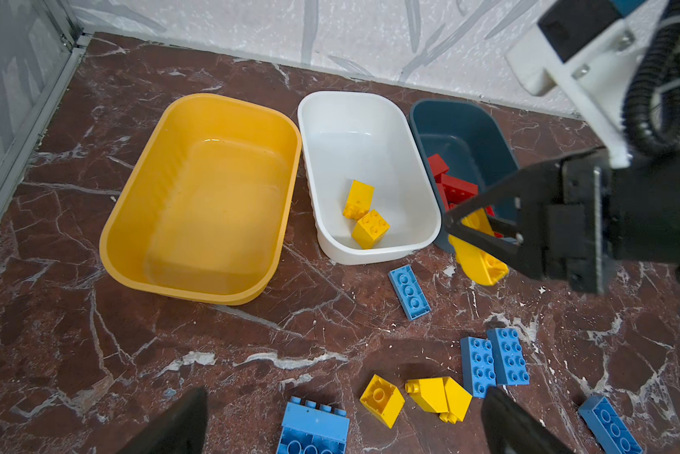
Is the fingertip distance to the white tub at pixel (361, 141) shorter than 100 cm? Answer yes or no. Yes
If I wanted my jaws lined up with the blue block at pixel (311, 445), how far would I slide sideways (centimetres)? It's 2.9 cm left.
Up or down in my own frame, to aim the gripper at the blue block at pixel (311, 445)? It's down.
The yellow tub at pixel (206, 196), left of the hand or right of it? The answer is left.
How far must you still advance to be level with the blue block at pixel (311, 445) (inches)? Close to 3.8 in.
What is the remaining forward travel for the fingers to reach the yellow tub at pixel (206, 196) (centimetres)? 29.3 cm forward.
